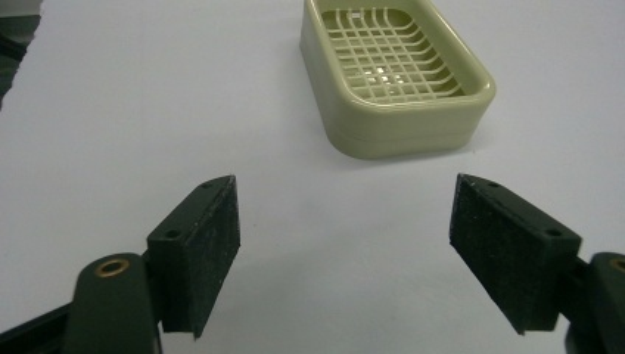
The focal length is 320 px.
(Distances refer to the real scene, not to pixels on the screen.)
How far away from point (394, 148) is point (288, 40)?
0.393 feet

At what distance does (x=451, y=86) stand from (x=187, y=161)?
15.1cm

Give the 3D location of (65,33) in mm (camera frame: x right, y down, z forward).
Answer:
(-169, -98, 217)

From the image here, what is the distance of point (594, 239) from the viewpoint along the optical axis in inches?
5.95

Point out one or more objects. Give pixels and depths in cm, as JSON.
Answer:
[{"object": "soap dish", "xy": [397, 73], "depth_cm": 18.9}]

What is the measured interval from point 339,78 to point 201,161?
3.18 inches

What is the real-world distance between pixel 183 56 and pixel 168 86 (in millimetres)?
30

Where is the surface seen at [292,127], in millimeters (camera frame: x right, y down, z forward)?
(-11, -28, 180)

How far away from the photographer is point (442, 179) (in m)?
0.166

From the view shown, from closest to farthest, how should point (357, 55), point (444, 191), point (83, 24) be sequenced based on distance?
point (444, 191) < point (357, 55) < point (83, 24)

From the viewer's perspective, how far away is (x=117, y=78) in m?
0.194

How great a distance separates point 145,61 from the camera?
0.206 m

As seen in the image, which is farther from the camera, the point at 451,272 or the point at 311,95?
the point at 311,95

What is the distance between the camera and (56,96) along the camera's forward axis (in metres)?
0.182

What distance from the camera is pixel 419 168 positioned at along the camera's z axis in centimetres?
16.9

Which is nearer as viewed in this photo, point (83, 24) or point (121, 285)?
point (121, 285)

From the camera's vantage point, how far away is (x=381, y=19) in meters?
0.224

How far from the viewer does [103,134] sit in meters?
0.168
